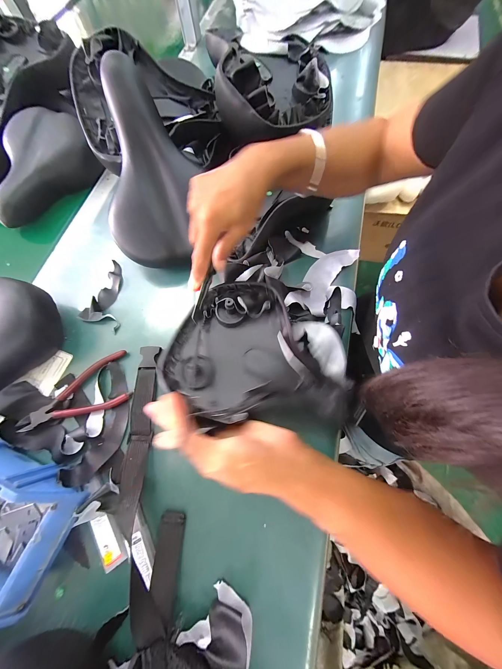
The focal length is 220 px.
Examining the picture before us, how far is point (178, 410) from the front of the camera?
196mm

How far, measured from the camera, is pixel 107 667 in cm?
22.0

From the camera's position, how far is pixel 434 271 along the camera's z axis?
0.574ft

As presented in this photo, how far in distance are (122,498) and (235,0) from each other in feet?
4.102

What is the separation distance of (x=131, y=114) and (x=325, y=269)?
0.340 metres

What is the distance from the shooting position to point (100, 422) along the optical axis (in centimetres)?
29.9

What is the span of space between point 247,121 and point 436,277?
34.0 cm

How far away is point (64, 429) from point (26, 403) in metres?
0.065

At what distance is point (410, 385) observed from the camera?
0.159 m

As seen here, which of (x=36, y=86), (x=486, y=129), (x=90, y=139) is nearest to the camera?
(x=486, y=129)

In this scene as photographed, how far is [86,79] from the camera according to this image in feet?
1.098

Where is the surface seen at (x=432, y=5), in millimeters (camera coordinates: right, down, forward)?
(728, -1319, 877)

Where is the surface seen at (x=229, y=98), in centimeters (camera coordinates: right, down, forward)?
(-3.0, -33.2, 30.7)

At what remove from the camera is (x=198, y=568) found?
243 millimetres

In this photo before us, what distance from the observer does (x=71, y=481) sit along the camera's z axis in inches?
10.61

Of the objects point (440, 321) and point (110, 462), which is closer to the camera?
point (440, 321)

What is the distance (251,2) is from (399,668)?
1.630 m

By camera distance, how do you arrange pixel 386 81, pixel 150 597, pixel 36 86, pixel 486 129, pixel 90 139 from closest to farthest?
pixel 486 129 → pixel 150 597 → pixel 90 139 → pixel 36 86 → pixel 386 81

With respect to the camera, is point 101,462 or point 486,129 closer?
point 486,129

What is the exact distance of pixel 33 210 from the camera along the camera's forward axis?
422 mm

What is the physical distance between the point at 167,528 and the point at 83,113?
0.608m

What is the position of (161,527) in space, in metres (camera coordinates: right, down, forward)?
(-0.105, 0.225, 0.256)

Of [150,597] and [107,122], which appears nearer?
[150,597]
